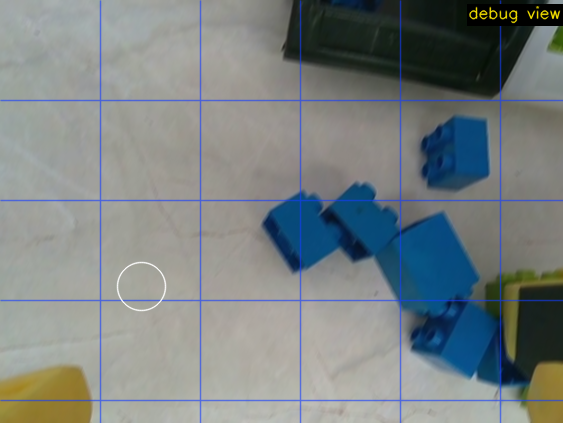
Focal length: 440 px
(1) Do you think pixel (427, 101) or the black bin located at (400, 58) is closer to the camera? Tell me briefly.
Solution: That's the black bin located at (400, 58).
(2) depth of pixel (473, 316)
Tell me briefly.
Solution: The depth is 20.5 cm.
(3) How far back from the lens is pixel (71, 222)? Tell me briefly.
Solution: The camera is 21.5 cm from pixel (71, 222).
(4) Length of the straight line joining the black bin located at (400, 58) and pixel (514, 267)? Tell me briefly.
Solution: Looks like 13.5 cm.
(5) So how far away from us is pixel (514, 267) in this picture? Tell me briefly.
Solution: Depth: 24.8 cm.
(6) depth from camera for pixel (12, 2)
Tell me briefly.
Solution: About 23.3 cm.
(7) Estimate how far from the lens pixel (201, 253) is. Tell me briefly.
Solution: Close to 22.2 cm.
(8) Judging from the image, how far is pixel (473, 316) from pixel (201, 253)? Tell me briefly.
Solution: That's roughly 13.6 cm.
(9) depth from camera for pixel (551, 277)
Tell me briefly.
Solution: Estimated at 22.3 cm.
